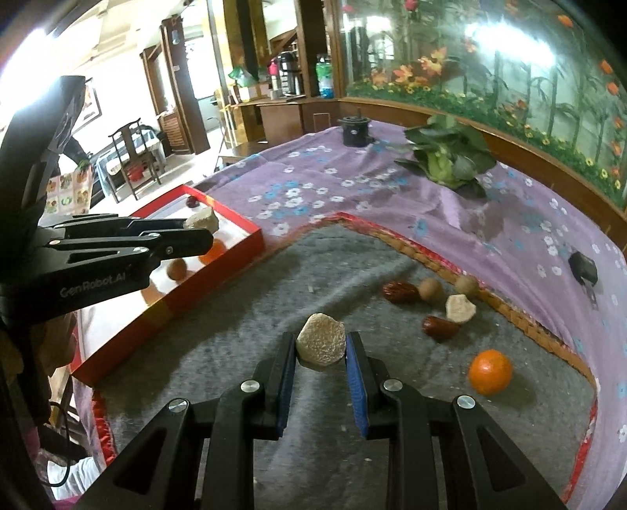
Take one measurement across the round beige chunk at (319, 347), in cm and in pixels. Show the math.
Actual size ≈ 2.5 cm
Edge pixels: (311, 365), (334, 319)
Size in pixels = sqrt((334 - 311)^2 + (365 - 319)^2) = 51 px
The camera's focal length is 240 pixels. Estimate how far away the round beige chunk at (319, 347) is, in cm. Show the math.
Distance = focal length * actual size / size in pixels = 240 * 2.5 / 51 = 11.8 cm
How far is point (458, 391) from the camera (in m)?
0.14
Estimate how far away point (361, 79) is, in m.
1.04
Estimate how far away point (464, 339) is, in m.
0.17
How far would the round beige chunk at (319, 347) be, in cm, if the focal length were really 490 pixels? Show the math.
Distance = focal length * actual size / size in pixels = 490 * 2.5 / 51 = 24.0 cm
